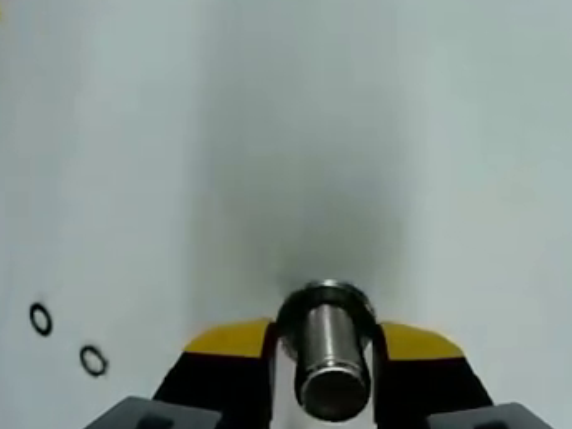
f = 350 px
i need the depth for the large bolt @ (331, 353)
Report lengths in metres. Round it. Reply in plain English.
0.09 m from the camera.

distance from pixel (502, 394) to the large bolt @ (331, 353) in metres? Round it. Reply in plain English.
About 0.12 m apart.

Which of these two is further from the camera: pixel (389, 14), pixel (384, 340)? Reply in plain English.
Pixel (389, 14) is farther.

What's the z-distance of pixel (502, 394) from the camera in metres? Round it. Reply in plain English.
Roughly 0.14 m.

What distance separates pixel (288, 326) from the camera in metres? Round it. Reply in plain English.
It's 0.13 m away.

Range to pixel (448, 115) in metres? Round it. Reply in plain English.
I'd estimate 0.14 m.

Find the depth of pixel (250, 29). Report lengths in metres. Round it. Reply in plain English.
Roughly 0.14 m from the viewpoint.

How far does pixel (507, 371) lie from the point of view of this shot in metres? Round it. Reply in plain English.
Roughly 0.14 m.

